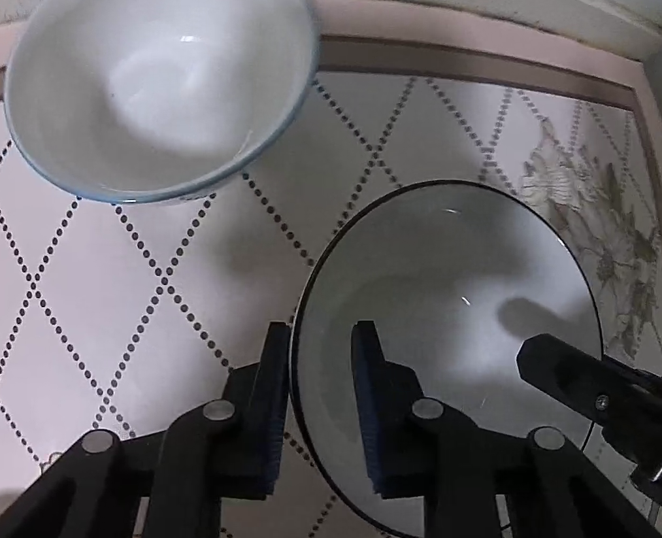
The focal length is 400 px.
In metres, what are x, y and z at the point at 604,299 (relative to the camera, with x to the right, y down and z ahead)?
(0.188, 0.025, 0.230)

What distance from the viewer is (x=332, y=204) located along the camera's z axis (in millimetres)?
194

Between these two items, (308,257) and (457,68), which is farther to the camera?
(457,68)

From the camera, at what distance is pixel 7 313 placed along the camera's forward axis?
155 mm

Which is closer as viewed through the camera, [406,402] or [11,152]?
[406,402]

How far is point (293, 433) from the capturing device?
0.183 metres

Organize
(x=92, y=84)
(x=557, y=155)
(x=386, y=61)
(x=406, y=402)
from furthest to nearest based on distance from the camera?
1. (x=557, y=155)
2. (x=386, y=61)
3. (x=92, y=84)
4. (x=406, y=402)

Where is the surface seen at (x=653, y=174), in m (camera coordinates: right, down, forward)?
(0.280, -0.072, 0.256)

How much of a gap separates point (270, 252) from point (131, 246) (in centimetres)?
6.7

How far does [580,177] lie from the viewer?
23.2cm

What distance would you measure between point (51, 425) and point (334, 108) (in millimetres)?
223

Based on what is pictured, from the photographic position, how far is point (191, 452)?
0.065m

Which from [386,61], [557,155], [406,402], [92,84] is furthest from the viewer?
[557,155]

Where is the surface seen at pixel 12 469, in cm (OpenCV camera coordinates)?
(-17.0, 11.6, 14.7)

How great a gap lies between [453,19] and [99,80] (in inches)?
8.64

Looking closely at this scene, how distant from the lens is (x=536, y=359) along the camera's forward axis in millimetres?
128

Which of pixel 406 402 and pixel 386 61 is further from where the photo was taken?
pixel 386 61

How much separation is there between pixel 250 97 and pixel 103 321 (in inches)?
5.18

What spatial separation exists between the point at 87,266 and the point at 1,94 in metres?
0.124

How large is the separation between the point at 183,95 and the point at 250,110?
0.038m

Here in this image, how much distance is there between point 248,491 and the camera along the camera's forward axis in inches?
2.71

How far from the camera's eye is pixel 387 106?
205mm

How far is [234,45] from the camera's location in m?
0.166
